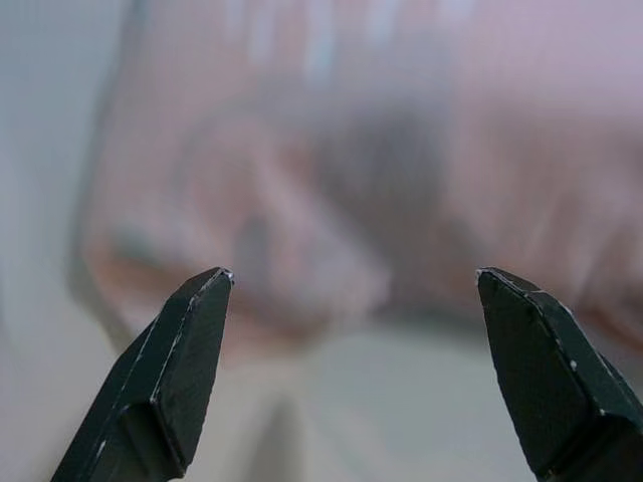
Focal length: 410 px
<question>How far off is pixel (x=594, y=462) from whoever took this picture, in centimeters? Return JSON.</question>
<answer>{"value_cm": 6.8}</answer>
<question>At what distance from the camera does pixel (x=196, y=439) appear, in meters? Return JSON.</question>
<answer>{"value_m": 0.082}</answer>
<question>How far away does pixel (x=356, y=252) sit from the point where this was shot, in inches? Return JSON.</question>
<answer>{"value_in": 7.6}</answer>
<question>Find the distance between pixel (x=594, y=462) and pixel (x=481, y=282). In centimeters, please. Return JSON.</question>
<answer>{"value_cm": 5.1}</answer>
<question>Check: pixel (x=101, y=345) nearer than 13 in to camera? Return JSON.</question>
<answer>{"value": true}</answer>
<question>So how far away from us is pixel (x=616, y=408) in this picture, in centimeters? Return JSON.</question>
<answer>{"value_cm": 6.4}</answer>
